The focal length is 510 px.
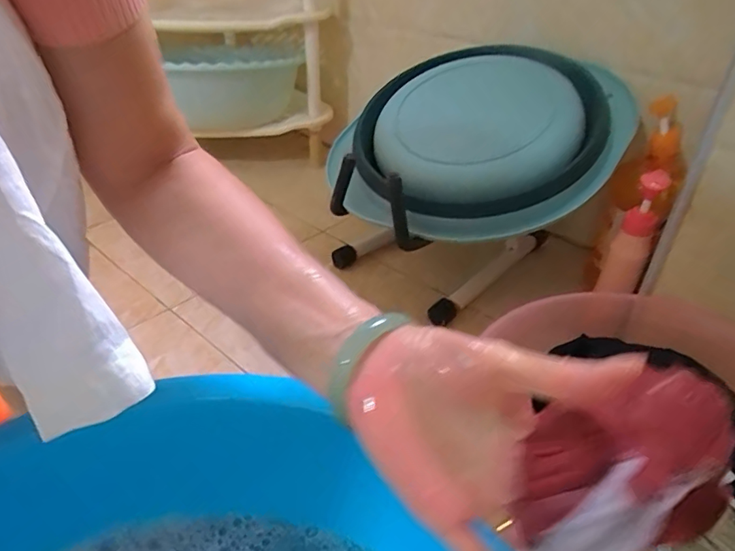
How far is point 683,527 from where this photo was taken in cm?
23.3

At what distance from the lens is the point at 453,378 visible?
0.245 meters

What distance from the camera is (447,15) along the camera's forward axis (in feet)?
2.868

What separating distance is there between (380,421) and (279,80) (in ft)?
3.073

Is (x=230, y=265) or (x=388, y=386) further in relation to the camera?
(x=230, y=265)

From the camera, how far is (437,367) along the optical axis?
0.247 m

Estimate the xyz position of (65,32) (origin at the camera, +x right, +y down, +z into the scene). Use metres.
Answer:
(-0.137, -0.110, 0.233)

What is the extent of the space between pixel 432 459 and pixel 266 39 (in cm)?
119.0

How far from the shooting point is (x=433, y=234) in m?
0.616

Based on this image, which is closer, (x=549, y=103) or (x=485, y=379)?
(x=485, y=379)

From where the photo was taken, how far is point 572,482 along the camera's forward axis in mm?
210

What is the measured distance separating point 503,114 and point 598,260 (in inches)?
10.10

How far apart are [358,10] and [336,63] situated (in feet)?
0.469

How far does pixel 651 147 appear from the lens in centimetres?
72.9

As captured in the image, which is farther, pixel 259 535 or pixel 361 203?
pixel 361 203

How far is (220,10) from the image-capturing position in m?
1.116

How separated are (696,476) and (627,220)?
436 millimetres

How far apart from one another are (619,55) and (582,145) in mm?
214

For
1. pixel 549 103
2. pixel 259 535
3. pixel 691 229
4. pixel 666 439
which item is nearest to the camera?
pixel 666 439

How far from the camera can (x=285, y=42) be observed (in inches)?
49.17

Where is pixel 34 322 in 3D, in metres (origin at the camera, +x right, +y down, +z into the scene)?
(-0.158, 0.022, 0.245)

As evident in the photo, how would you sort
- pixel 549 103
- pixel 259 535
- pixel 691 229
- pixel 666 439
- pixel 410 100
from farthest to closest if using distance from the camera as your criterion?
pixel 410 100, pixel 549 103, pixel 691 229, pixel 259 535, pixel 666 439

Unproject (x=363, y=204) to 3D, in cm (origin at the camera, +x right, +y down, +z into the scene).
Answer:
(-0.5, -9.6, 69.2)
